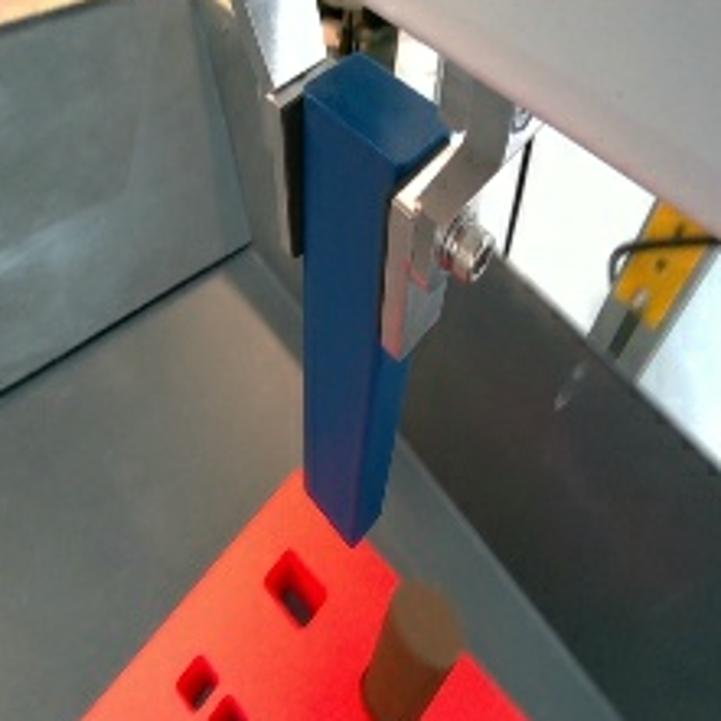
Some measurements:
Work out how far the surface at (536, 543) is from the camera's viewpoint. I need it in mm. I'd estimate 371 millimeters.
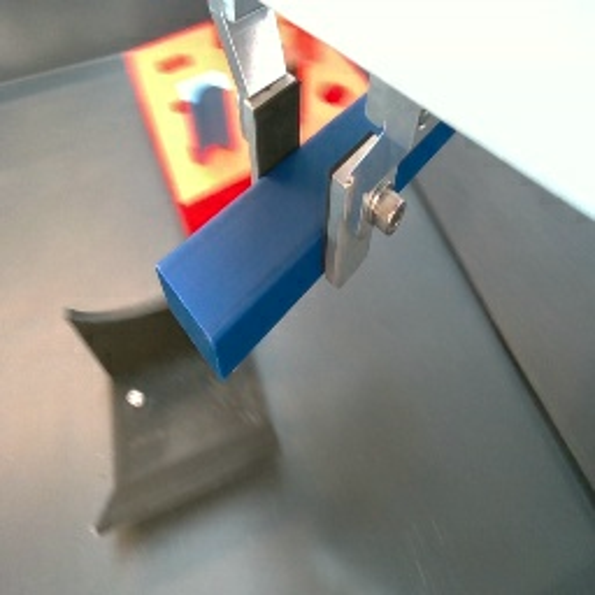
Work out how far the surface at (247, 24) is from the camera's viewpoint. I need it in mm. I'd estimate 117 millimeters.
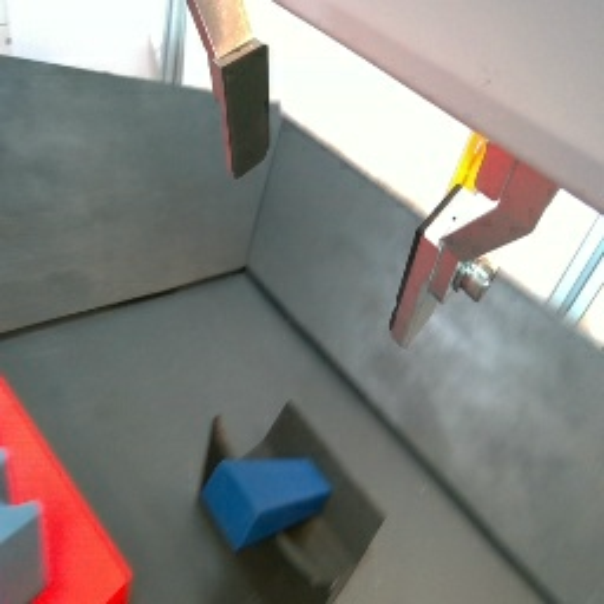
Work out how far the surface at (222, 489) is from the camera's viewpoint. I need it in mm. I'd estimate 206 millimeters.
